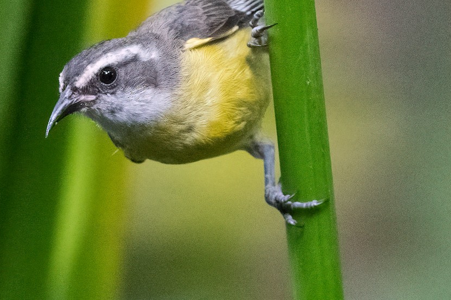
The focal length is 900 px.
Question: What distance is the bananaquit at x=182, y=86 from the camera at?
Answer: around 24.2 centimetres

